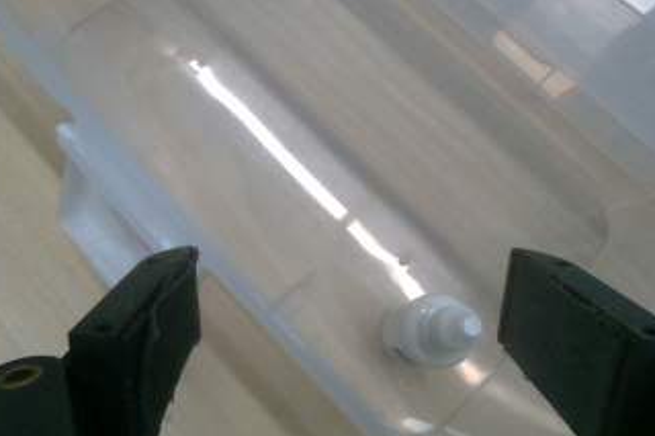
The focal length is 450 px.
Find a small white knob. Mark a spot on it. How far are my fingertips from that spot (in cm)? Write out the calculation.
Where the fingertips would meet: at (343, 269), depth: about 11.2 cm
Small white knob: at (430, 330), depth: about 16.4 cm
Forward = object depth - fingertip depth = 16.4 - 11.2 = 5.2 cm
Right of the fingertips: about 3.6 cm
Down from the fingertips: about 2.6 cm
Distance = sqrt(forward^2 + right^2 + down^2) = sqrt(5.2^2 + 3.6^2 + 2.6^2) = 6.8 cm
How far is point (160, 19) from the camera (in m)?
0.27
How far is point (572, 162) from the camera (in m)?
0.26
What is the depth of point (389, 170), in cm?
25.1
